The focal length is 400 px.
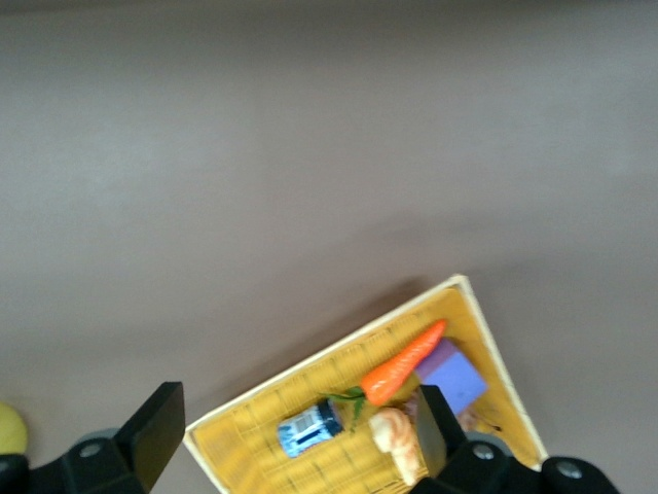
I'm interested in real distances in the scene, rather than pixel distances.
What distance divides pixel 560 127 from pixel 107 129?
0.56 metres

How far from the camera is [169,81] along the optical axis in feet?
1.55

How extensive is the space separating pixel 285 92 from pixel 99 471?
455mm

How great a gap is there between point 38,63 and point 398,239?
0.48m

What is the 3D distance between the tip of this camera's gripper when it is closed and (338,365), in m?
0.38

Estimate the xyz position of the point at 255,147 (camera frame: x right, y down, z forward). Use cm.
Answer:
(-9.4, -12.4, 48.9)

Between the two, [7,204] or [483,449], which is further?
[7,204]

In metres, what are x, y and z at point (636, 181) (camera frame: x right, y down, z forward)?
(0.404, -0.089, 0.521)

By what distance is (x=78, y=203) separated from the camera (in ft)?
1.60

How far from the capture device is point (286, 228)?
0.51 metres

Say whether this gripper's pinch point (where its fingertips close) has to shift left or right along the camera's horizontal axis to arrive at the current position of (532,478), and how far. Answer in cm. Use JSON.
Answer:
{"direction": "right", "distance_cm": 6.2}

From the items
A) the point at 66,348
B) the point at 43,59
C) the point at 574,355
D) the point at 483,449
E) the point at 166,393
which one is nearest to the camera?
the point at 483,449

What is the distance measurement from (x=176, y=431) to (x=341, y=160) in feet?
1.32

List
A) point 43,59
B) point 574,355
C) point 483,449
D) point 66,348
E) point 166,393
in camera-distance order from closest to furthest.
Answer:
point 483,449
point 166,393
point 43,59
point 66,348
point 574,355

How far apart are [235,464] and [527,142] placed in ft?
1.86

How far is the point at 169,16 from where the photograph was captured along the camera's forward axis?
46.1 cm

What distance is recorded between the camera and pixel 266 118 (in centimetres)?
48.4

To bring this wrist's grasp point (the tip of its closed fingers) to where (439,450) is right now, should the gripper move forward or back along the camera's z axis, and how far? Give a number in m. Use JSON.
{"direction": "back", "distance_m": 0.046}

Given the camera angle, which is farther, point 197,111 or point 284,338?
point 284,338

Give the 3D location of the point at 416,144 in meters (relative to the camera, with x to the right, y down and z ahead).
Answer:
(0.107, -0.131, 0.499)

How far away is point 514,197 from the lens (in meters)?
0.52

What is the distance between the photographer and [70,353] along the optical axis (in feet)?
1.69

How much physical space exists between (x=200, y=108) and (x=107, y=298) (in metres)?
0.27

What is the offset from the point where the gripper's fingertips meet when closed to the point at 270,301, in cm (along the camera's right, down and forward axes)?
(-6.8, 0.8, 35.5)

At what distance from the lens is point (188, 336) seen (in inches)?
20.48

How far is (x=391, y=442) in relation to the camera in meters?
0.48
